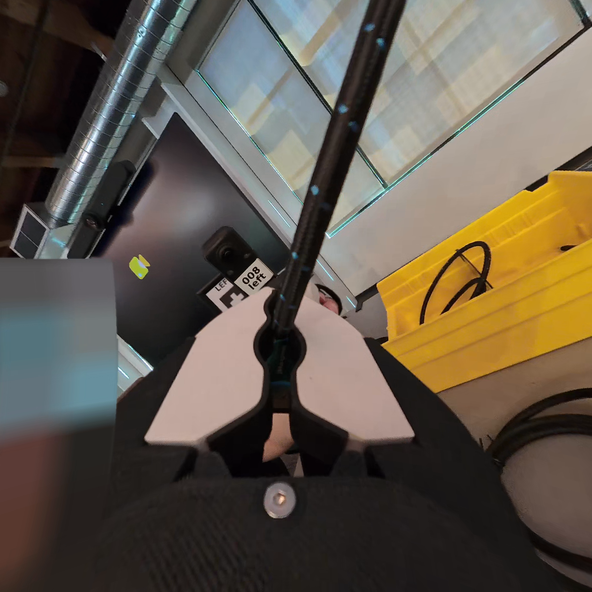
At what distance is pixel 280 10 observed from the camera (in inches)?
94.24

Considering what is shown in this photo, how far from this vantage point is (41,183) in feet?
10.520

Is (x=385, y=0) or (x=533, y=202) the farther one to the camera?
(x=533, y=202)

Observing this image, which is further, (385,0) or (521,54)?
(521,54)

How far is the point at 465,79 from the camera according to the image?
2298 mm

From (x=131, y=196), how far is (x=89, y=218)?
0.989 feet

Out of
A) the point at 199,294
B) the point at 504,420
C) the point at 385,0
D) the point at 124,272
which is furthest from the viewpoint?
the point at 124,272

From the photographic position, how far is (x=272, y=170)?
285.3 cm

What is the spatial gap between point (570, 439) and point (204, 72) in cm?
349.9

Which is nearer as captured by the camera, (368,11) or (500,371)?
(368,11)

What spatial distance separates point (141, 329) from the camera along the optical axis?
2106 mm

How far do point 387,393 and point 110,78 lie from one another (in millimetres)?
3036

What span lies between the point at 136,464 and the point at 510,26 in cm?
325.2

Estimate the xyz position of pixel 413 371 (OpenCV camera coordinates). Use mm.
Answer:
(145, 95, 347)

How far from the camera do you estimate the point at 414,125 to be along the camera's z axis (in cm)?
248.3

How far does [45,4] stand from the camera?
1671mm

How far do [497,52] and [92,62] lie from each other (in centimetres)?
331.7

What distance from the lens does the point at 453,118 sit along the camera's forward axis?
240.3cm

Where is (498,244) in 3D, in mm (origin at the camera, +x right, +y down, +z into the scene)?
(308, -77, 442)

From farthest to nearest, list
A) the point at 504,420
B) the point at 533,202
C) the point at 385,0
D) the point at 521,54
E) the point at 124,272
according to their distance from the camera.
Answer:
the point at 521,54
the point at 124,272
the point at 533,202
the point at 504,420
the point at 385,0

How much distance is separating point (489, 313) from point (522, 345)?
0.057m

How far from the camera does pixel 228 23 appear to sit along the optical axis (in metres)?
2.506

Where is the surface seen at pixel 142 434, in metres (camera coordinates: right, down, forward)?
(-0.036, 0.033, 0.062)
